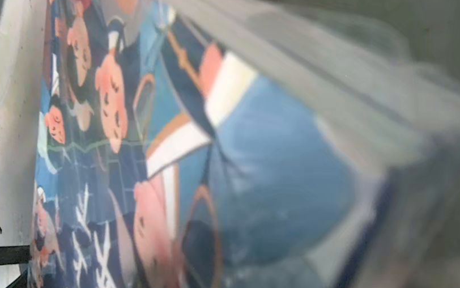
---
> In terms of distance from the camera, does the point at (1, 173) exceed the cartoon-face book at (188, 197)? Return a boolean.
true
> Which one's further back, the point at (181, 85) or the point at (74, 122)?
the point at (74, 122)
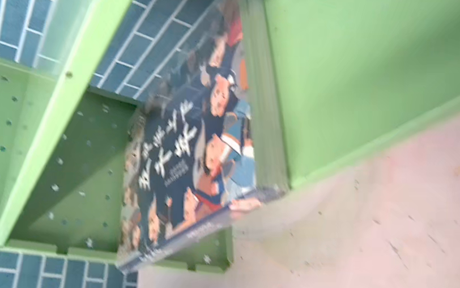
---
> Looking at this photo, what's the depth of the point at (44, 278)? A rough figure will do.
669 mm
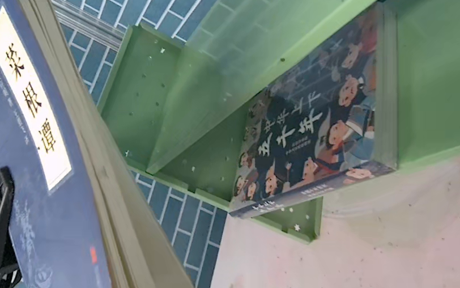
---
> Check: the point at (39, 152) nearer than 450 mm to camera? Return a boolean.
true
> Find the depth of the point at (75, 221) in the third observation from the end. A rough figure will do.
138 mm
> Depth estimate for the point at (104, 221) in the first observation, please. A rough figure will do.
114 mm
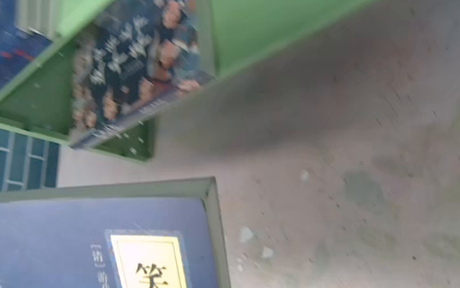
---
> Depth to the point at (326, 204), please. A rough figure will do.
425 mm
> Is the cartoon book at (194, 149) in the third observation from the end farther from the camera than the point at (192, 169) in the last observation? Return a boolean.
false
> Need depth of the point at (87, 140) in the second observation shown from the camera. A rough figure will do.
444 mm
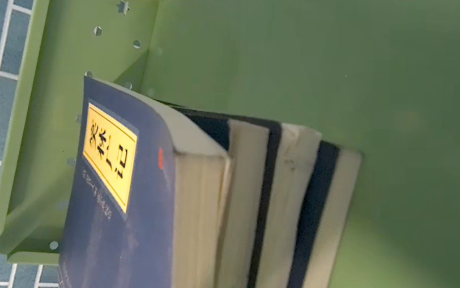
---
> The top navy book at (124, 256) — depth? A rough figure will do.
135 mm
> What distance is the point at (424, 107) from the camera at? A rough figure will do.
109 mm
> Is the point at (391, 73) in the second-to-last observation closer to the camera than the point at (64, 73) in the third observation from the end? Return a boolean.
false
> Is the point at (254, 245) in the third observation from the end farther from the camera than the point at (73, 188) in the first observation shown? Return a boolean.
true
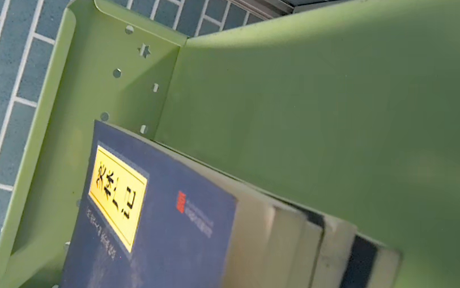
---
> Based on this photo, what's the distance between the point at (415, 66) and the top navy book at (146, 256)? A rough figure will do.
107 mm
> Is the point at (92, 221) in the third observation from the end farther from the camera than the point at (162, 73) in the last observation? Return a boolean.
false
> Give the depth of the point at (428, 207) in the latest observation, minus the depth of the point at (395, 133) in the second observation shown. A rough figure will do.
-91 mm
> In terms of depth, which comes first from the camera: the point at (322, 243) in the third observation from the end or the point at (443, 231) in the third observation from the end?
the point at (443, 231) in the third observation from the end
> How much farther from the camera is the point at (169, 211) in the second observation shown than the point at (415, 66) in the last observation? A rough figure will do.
195 mm
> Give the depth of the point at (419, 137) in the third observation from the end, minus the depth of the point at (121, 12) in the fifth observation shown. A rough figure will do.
116 mm
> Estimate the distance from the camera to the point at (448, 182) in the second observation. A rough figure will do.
303 mm
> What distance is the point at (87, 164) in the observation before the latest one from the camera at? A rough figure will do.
206 mm
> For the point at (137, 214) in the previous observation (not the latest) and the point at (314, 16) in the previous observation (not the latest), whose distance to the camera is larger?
the point at (314, 16) in the previous observation (not the latest)
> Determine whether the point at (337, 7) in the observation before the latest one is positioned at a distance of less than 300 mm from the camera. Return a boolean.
true
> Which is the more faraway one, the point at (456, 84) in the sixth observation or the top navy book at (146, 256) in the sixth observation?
the top navy book at (146, 256) in the sixth observation
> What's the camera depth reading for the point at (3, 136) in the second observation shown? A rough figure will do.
389 mm
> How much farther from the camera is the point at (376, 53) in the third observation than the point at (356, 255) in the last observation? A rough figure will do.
271 mm
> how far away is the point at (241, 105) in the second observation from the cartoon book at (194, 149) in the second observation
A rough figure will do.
63 mm
